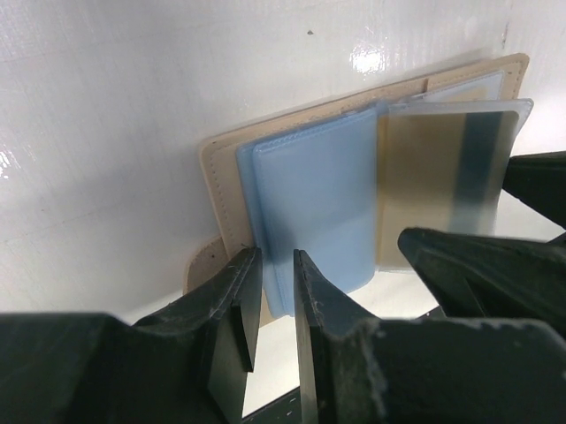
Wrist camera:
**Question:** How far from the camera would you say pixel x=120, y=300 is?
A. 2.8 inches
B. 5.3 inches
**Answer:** B

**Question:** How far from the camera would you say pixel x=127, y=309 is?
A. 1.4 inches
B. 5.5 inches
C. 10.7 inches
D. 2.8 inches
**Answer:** B

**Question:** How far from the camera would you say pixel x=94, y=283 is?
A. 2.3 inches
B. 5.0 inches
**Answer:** B

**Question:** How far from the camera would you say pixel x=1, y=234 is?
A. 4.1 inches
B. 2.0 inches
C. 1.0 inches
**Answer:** A

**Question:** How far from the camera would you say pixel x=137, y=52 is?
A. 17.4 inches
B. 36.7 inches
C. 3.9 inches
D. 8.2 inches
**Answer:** C

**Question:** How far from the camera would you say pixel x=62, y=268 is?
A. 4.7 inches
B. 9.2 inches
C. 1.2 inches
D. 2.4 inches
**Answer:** A

